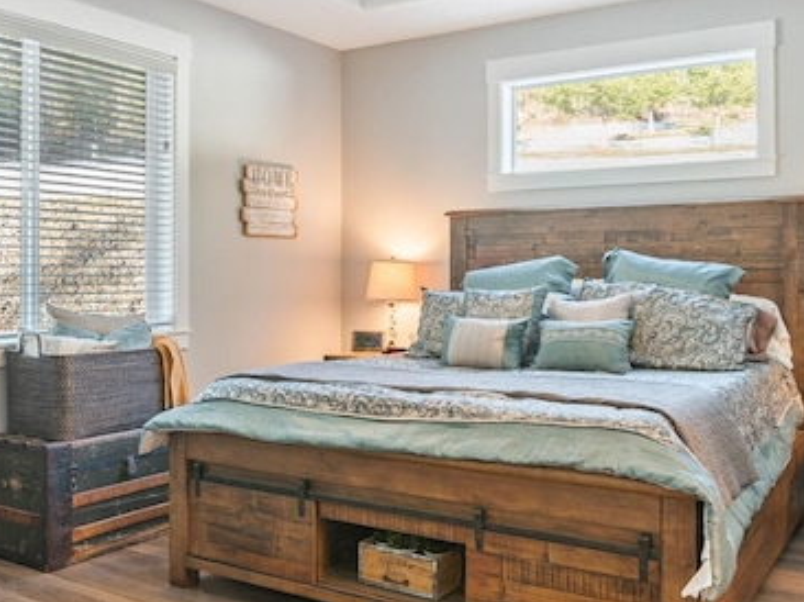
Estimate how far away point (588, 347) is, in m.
3.48
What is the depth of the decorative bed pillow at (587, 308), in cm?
371.5
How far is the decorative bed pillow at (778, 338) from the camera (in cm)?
378.3
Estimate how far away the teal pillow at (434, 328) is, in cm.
409.0
